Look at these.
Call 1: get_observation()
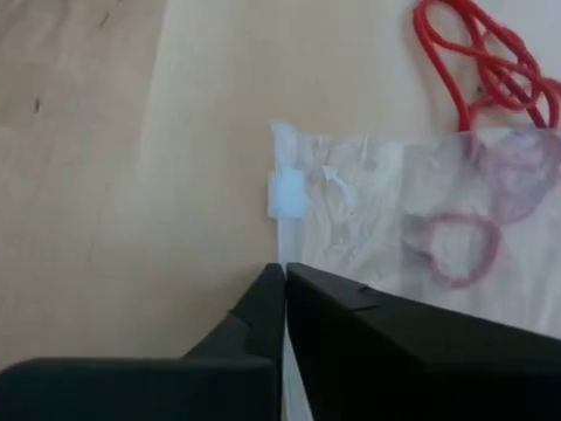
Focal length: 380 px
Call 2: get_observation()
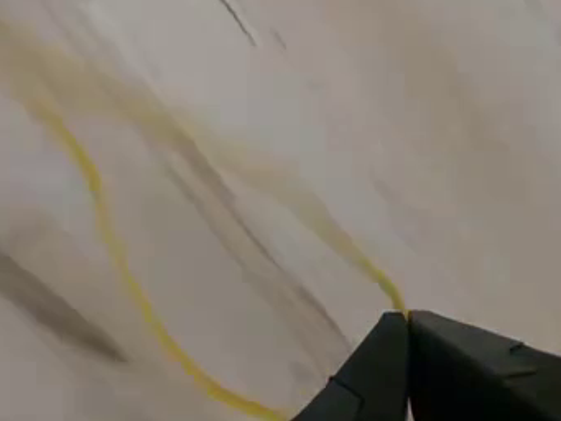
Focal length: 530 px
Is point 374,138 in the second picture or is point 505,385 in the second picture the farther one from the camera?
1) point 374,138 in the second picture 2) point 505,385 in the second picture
1)

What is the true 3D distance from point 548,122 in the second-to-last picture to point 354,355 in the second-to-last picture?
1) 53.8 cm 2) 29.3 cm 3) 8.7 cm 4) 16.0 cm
4)

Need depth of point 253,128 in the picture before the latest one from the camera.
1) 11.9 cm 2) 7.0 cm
1)

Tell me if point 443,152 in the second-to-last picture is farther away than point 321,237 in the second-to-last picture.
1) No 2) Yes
2)

